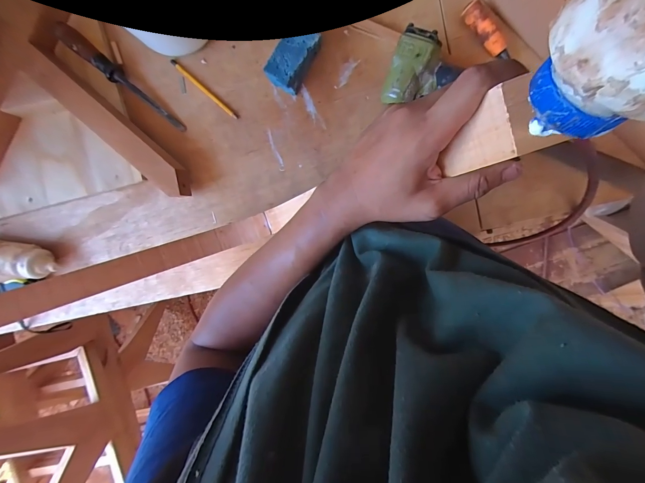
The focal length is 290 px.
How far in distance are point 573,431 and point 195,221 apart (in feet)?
1.89

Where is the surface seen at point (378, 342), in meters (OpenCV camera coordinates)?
(0.032, 0.058, 0.166)

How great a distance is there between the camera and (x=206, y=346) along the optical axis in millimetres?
298

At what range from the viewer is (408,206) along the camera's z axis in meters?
0.22

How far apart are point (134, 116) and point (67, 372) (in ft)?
4.39

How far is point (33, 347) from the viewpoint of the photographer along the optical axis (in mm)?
826

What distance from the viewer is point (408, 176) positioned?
203 millimetres

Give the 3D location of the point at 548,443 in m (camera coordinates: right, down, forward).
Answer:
(0.077, 0.069, 0.099)

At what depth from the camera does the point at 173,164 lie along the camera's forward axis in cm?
52.4

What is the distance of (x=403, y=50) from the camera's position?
42.0 centimetres

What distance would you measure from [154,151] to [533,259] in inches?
56.04

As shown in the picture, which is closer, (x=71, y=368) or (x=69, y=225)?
(x=69, y=225)

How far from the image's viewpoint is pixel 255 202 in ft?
1.75

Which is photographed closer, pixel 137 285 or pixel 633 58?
pixel 633 58

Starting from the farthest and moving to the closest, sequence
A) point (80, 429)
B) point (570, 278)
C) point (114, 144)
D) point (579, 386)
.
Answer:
point (570, 278) > point (80, 429) > point (114, 144) > point (579, 386)

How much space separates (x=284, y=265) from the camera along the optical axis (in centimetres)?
27.8

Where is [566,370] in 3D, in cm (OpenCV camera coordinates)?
(10.2, 5.4, 12.0)

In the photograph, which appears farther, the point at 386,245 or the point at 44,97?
the point at 44,97

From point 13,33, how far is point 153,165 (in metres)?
0.31

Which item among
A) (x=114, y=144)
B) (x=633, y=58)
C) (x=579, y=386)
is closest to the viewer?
(x=633, y=58)

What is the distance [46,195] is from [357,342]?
695 millimetres

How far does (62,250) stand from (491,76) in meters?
0.75

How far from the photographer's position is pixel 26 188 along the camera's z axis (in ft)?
1.81
